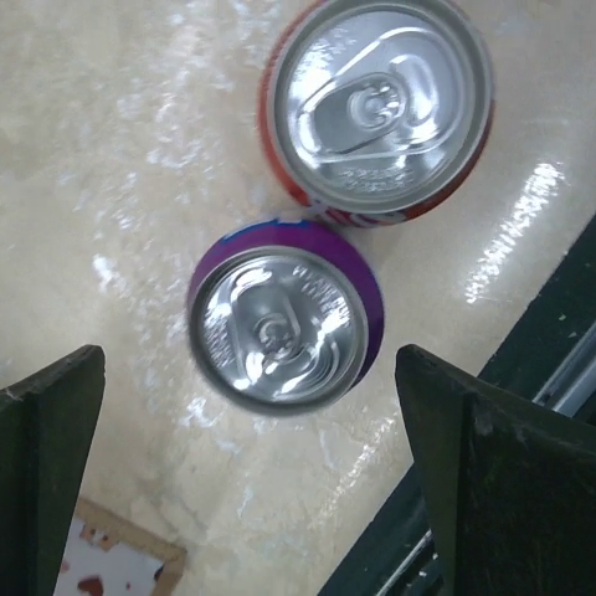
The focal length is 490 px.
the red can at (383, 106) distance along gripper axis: 0.030 metres.
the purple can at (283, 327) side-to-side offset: Right: 0.010 metres.
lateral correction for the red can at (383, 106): Right: 0.033 metres.
